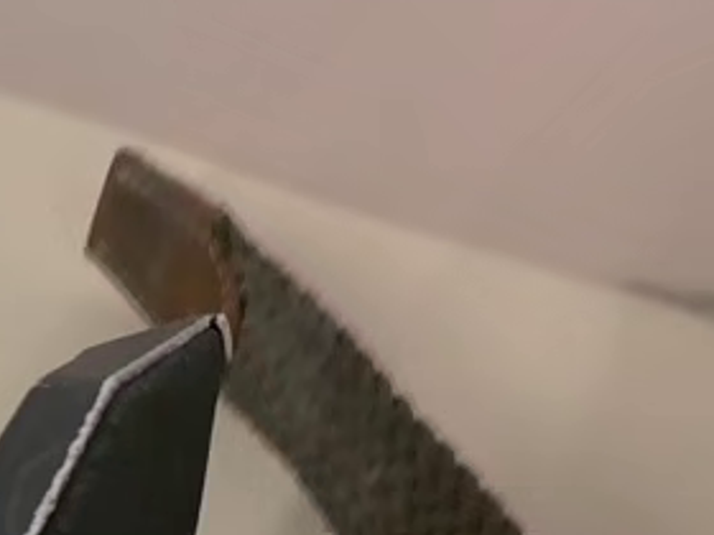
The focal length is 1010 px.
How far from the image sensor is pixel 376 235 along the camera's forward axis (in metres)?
0.21

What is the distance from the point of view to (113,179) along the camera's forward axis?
191 mm

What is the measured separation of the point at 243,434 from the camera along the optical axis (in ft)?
0.54

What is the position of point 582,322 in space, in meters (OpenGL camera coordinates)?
(0.044, -0.011, -0.194)

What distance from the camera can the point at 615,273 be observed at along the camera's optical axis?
8.01 inches

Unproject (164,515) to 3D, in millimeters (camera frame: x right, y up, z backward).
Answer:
(-15, -20, -83)

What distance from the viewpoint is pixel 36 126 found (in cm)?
23.0

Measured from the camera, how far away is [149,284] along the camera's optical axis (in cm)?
17.0

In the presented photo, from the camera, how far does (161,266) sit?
16.8 cm

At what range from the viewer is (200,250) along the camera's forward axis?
0.16 m

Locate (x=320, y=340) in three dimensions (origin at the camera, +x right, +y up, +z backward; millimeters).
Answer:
(-5, -11, -148)

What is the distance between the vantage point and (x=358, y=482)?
0.13m
